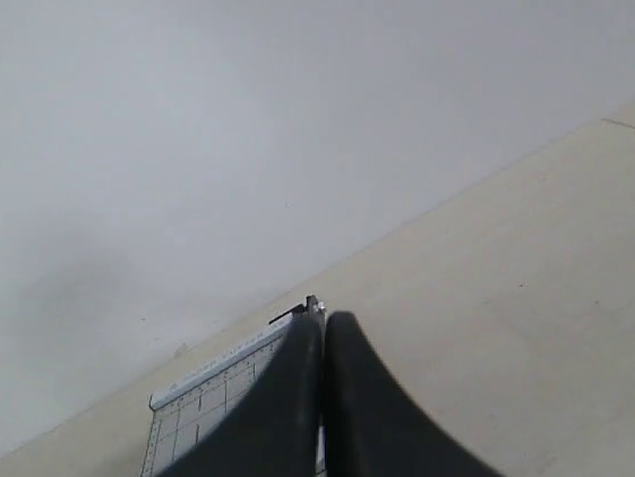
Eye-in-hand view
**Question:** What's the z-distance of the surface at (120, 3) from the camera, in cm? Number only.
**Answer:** 55.1

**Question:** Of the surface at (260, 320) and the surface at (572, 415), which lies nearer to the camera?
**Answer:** surface at (572, 415)

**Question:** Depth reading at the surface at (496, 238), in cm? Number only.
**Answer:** 56.9

